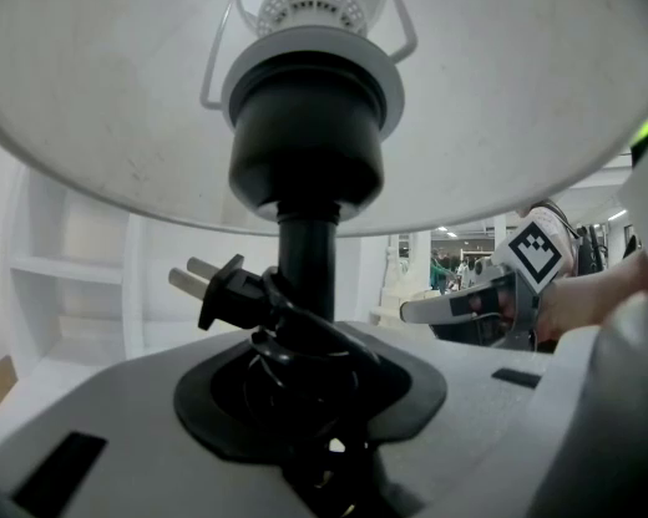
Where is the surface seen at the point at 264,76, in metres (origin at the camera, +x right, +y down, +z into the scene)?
(-0.027, -0.087, 0.063)

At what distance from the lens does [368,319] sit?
1.258 meters

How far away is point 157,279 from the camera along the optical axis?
45.1 cm

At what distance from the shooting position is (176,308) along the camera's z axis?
49.5 centimetres

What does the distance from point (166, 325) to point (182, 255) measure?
22.7 cm

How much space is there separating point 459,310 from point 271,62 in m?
0.260

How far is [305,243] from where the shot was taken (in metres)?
0.082

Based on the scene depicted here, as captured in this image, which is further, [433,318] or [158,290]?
[158,290]

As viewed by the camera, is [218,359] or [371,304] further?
[371,304]

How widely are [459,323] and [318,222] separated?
208 millimetres

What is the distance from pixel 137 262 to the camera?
380mm

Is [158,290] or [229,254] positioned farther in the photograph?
[229,254]

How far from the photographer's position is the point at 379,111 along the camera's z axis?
0.084 m

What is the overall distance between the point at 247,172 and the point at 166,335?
2.164 feet

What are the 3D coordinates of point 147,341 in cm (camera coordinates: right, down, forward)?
(-51.8, 26.8, 41.4)

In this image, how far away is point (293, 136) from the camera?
0.063 m

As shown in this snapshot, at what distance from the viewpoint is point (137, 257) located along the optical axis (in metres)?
0.377
